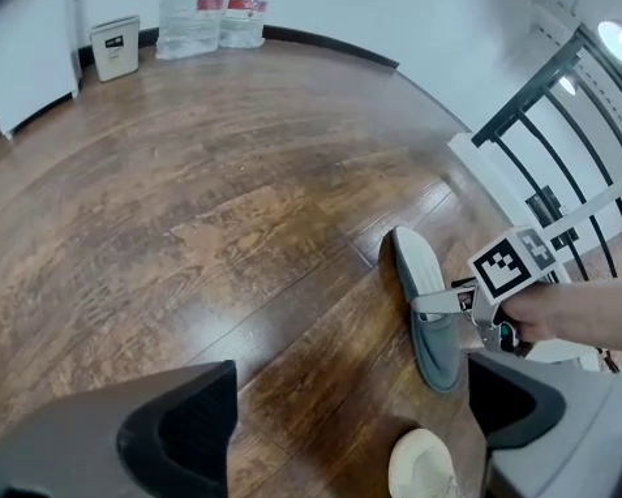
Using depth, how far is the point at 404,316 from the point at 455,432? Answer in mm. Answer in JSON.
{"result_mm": 267}
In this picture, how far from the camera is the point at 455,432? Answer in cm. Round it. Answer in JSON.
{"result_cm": 22}
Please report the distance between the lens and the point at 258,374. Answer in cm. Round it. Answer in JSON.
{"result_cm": 22}
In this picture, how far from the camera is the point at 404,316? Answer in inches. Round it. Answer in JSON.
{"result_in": 12}
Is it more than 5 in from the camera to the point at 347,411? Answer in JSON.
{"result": true}
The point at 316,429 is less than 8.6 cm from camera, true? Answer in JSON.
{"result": false}
